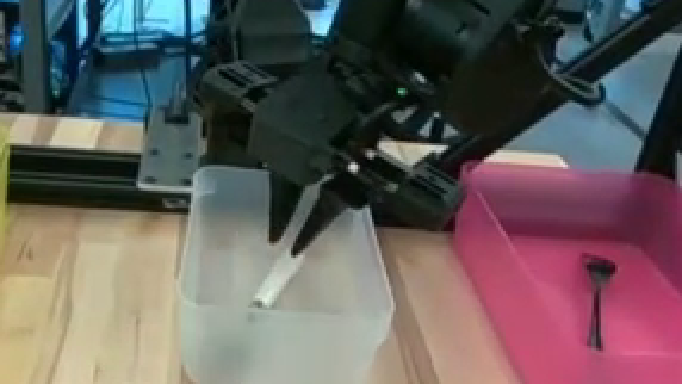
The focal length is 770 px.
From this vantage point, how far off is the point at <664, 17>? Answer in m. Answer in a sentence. The point at <664, 17> is at a depth of 0.632 metres.
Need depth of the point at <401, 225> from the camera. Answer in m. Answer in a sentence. From the lens, the point at <401, 225> is about 0.675 metres away.
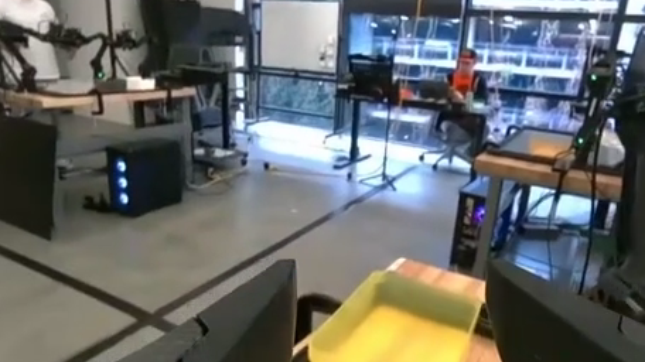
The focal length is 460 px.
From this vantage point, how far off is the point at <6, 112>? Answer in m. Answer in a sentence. The point at <6, 112> is at a depth of 3.098 metres.
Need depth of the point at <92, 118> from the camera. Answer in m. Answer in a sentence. From the lens, the point at <92, 118> is about 3.799 metres away.
